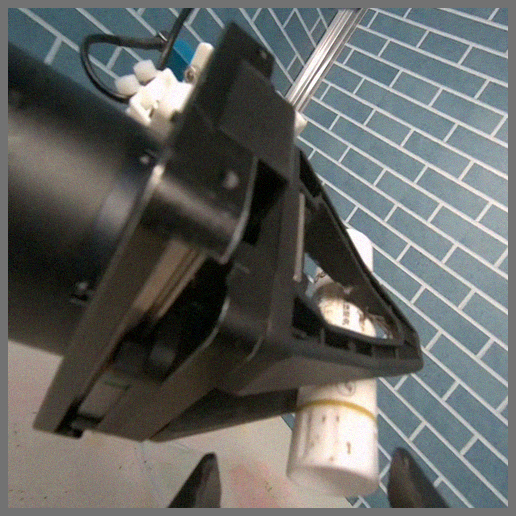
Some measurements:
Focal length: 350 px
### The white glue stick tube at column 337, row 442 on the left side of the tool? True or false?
false

